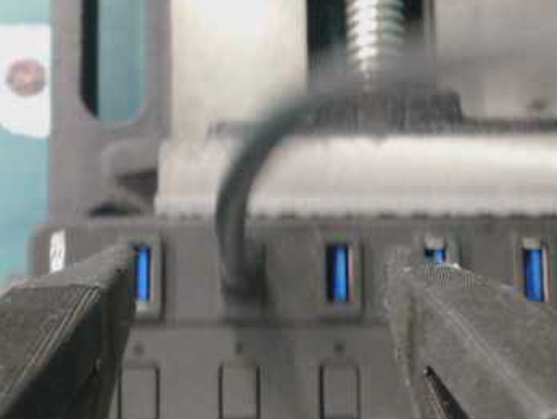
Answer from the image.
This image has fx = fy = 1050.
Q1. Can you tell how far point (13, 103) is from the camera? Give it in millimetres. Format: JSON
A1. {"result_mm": 274}

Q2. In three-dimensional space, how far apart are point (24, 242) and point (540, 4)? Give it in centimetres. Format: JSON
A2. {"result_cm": 14}

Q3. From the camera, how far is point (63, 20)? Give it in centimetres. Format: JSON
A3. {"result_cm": 27}

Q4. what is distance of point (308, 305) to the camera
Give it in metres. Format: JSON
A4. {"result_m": 0.22}

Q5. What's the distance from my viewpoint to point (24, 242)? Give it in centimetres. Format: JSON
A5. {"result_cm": 27}

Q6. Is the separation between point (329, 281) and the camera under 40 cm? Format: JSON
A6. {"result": true}

